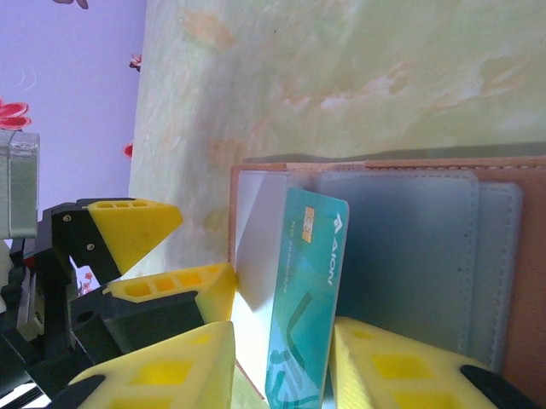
> Does the hand's line of travel pass the teal card at column 312, row 281 at a distance of 4 cm or less? (Y/N)
Y
> What's the forward offset of the teal card at column 312, row 281 from the fingertips along the tool axis? Tell me briefly.
0.7 cm forward.
> How far is the fingertip position from the reddish-brown leather card holder at column 531, row 256? Tell me briefly.
I'd put it at 6.3 cm.
